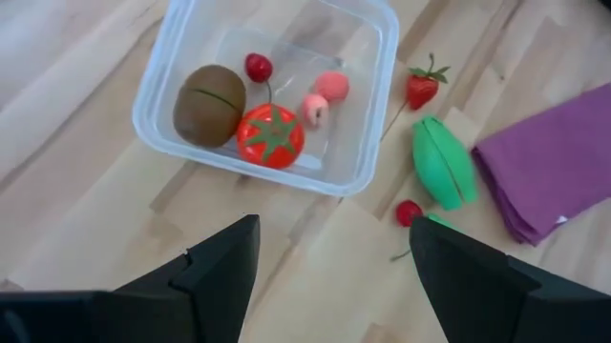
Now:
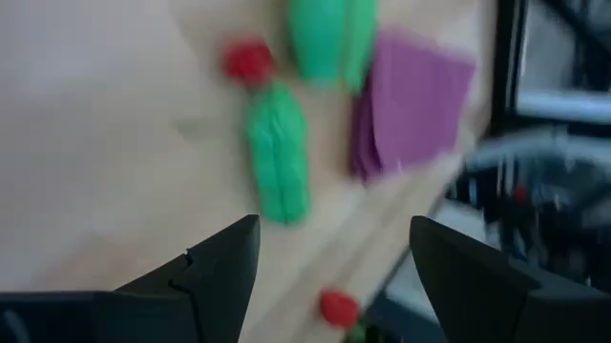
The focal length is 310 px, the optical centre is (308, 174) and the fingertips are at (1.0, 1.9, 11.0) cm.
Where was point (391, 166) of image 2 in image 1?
[544, 225]
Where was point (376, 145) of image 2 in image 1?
[521, 215]
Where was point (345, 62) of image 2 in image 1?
[461, 192]
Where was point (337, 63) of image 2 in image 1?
[458, 194]
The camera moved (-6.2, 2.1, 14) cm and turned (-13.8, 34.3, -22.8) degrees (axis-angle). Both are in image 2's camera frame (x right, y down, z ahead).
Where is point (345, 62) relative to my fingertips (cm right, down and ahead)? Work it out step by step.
Match in image 1: (461, 192)
Lens distortion: small
Corrected for the turn = (461, 192) rotated by (13.8, -34.3, 22.8) degrees = (266, 136)
Parallax in x = 266 - 345 = -79 px
Pixels from centre = 266 - 308 = -42 px
Depth = (focal length × move right - pixels from centre × move ahead) / parallax = (310 × (-6.2) - (-42) × 14) / (-79) = (-1922 - (-588)) / (-79) = -1334 / (-79) = 16.9 cm
Right of the camera = (x - centre x) × depth / focal length = (345 - 308) × 16.9 / 310 = 2.0 cm
Down from the camera = (y - centre y) × depth / focal length = (62 - 174) × 16.9 / 310 = -6.1 cm
From the fingertips = (right, down, depth) - fingertips = (2.0, -6.1, 16.9) - (1.0, 1.9, 11.0) = (1.0, -8.0, 5.9) cm
Between the fingers? no
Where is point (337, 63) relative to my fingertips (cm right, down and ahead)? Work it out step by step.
Match in image 1: (458, 194)
Lens distortion: small
Corrected for the turn = (458, 194) rotated by (13.8, -34.3, 22.8) degrees = (263, 136)
Parallax in x = 263 - 337 = -74 px
Pixels from centre = 263 - 308 = -45 px
Depth = (focal length × move right - pixels from centre × move ahead) / parallax = (310 × (-6.2) - (-45) × 14) / (-74) = (-1922 - (-630)) / (-74) = -1292 / (-74) = 17.5 cm
Right of the camera = (x - centre x) × depth / focal length = (337 - 308) × 17.5 / 310 = 1.6 cm
Down from the camera = (y - centre y) × depth / focal length = (63 - 174) × 17.5 / 310 = -6.3 cm
From the fingertips = (right, down, depth) - fingertips = (1.6, -6.3, 17.5) - (1.0, 1.9, 11.0) = (0.6, -8.2, 6.5) cm
Between the fingers? no
